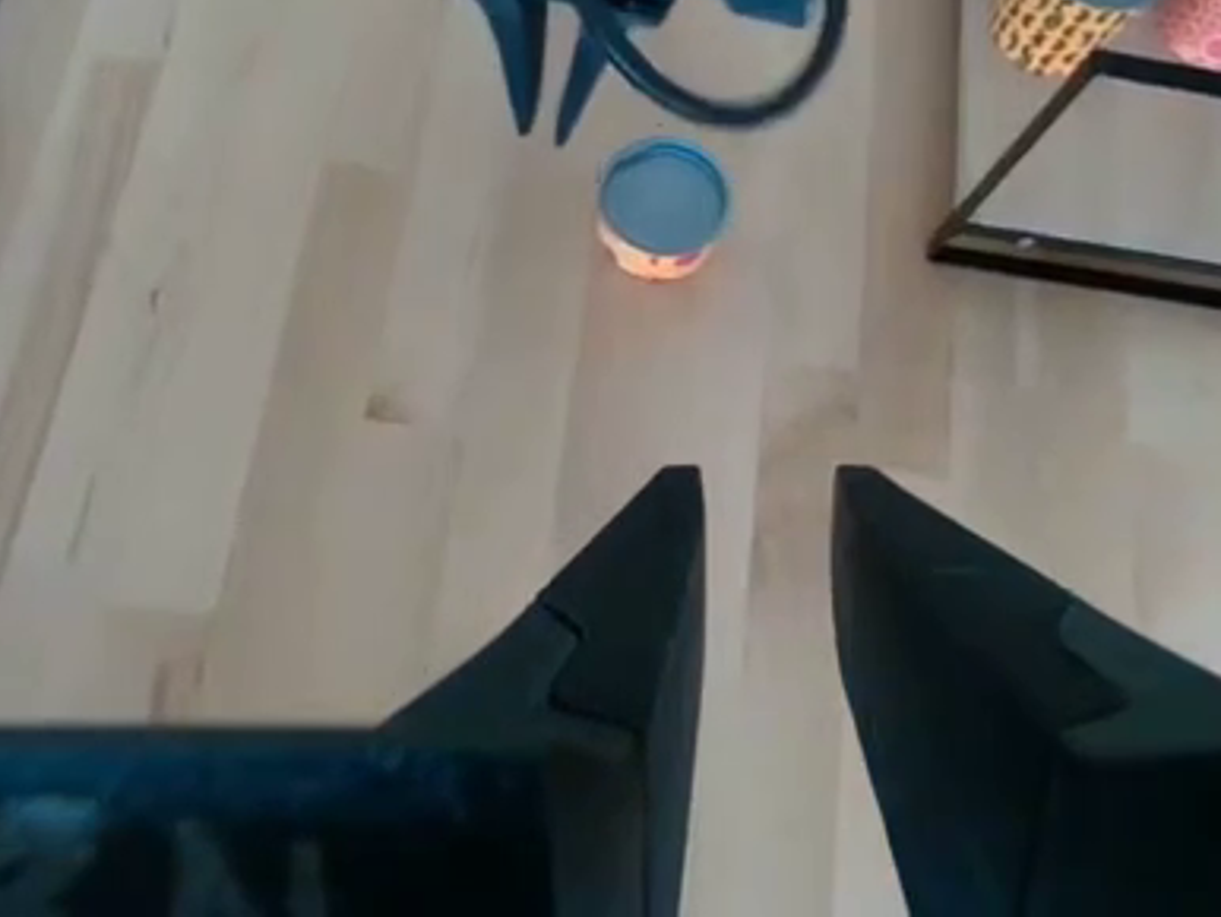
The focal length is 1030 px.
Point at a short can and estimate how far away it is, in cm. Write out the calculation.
Position in the image: (665, 207)
Opposite edges: (662, 140), (662, 279)
Apparent size = 279 - 140 = 139 px
Actual size ≈ 7.0 cm
Depth = focal length × actual size / apparent size = 1030 × 7.0 / 139 = 51.9 cm
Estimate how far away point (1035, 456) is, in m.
0.510
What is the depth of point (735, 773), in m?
0.451
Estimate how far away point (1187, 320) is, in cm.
54.0
